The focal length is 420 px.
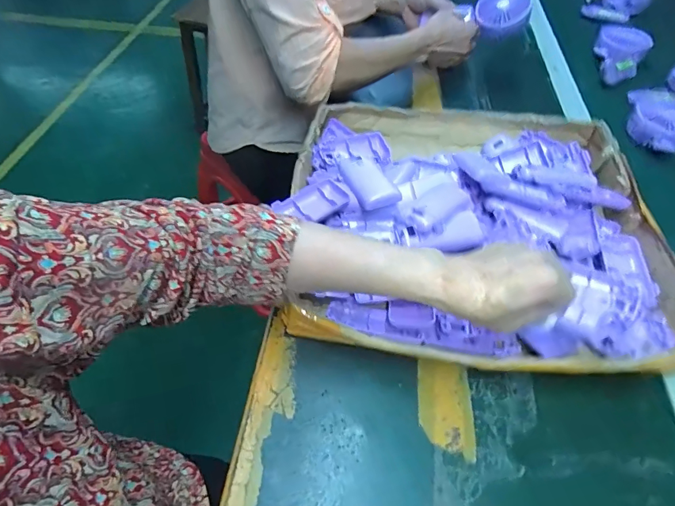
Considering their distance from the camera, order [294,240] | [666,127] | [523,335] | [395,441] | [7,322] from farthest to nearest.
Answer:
[666,127] → [523,335] → [395,441] → [294,240] → [7,322]

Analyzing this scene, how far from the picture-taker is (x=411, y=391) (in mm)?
422

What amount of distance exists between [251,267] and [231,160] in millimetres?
696

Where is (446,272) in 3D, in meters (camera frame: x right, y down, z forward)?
(0.083, 0.015, 0.338)

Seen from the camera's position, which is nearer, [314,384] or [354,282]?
[354,282]

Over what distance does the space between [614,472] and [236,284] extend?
1.201 ft

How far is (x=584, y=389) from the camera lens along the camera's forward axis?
431 mm

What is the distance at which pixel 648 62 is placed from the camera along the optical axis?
1.559 meters

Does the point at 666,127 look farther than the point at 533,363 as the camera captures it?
Yes

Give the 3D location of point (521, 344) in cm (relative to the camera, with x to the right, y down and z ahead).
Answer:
(18.2, 9.2, 44.1)

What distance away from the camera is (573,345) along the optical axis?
43.3 centimetres

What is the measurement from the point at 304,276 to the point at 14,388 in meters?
0.199

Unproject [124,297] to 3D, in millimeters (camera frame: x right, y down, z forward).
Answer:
(-134, 28, 256)

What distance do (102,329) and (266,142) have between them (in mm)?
705

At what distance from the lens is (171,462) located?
45.8 centimetres

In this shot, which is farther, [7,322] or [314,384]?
[314,384]

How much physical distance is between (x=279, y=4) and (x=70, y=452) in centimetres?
61.8

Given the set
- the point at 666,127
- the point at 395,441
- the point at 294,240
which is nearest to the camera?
the point at 294,240

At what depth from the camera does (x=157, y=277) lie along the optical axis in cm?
28.1

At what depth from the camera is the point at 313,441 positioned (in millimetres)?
384

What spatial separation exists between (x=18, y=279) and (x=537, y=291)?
33.9 centimetres

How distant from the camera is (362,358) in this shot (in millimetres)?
437

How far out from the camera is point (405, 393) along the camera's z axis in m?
0.420
